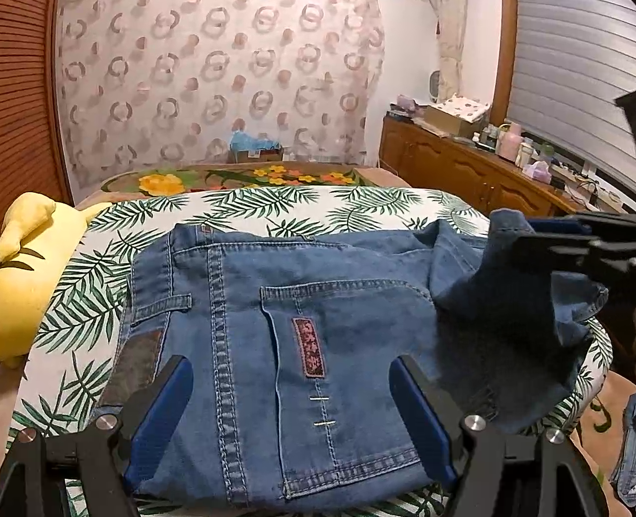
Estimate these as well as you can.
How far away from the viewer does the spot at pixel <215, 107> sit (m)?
Depth: 1.811 m.
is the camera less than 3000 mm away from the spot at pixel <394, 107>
yes
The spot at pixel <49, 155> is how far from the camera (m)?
Looks like 0.757 m.
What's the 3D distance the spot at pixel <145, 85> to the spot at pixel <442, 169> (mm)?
That's roughly 1976 mm.
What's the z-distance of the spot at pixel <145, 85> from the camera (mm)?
Somewhere near 1523 mm.
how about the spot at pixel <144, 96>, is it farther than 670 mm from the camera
yes
